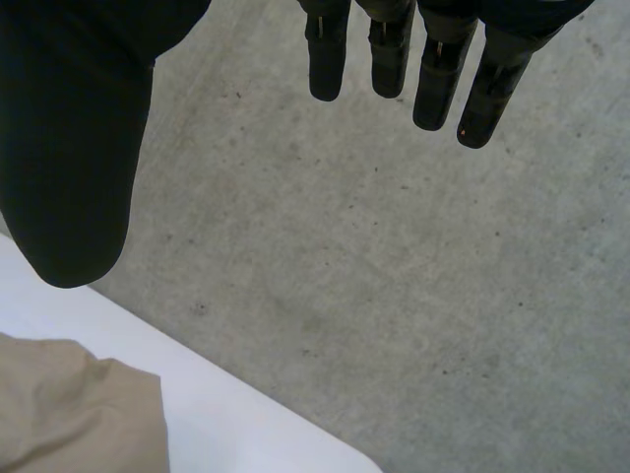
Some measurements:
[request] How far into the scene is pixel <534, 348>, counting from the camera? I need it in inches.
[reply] about 27.0 in
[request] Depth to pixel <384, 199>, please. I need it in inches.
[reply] about 26.3 in
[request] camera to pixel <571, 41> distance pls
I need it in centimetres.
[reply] about 63.6 cm
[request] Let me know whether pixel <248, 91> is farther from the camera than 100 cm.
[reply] no
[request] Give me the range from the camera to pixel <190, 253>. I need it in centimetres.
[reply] about 68.3 cm
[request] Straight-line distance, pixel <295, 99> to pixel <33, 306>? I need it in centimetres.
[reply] about 51.5 cm
